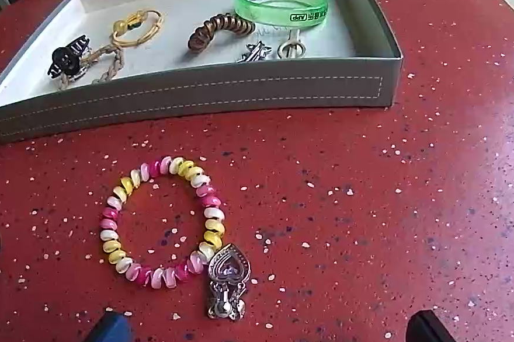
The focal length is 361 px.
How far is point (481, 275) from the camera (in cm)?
14.5
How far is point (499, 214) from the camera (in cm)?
15.9
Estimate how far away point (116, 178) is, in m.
0.190
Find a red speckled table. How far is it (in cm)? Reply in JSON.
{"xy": [480, 145], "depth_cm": 18.3}
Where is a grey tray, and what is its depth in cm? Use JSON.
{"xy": [188, 98], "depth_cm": 19.7}
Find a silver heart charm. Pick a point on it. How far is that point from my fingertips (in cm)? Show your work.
Where the fingertips would meet: at (270, 315), depth ~ 12.9 cm
Silver heart charm: at (227, 280), depth ~ 14.8 cm
Forward = object depth - fingertip depth = 14.8 - 12.9 = 1.9 cm
Right of the fingertips ~ -1.8 cm
Down from the fingertips ~ -0.9 cm
Straight-line distance = sqrt(forward**2 + right**2 + down**2) = sqrt(1.9**2 + (-1.8)**2 + (-0.9)**2) = 2.8 cm
